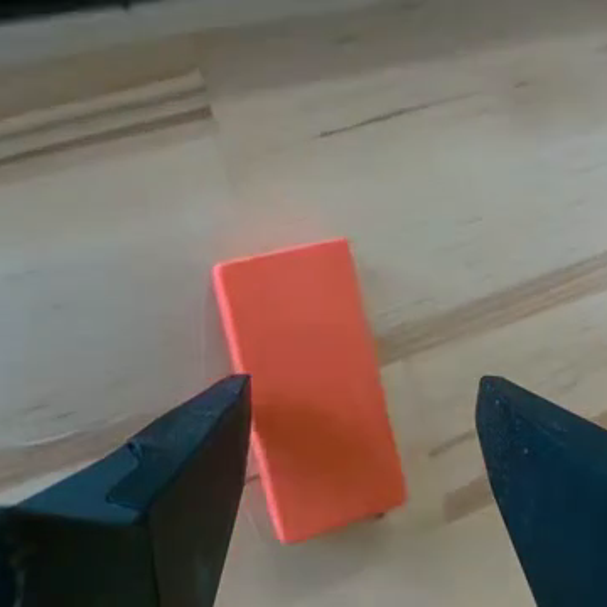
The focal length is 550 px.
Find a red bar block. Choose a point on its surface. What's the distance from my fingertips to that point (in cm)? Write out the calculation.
Where the fingertips would meet: pixel (374, 403), depth ~ 11.0 cm
Red bar block: pixel (307, 386), depth ~ 11.7 cm
Ahead = object depth - fingertip depth = 11.7 - 11.0 = 0.7 cm
Right of the fingertips ~ -1.4 cm
Down from the fingertips ~ -0.2 cm
Distance = sqrt(ahead**2 + right**2 + down**2) = sqrt(0.7**2 + (-1.4)**2 + (-0.2)**2) = 1.6 cm
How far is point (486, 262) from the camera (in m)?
0.145
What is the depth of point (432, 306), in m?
0.141
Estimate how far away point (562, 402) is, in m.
0.150
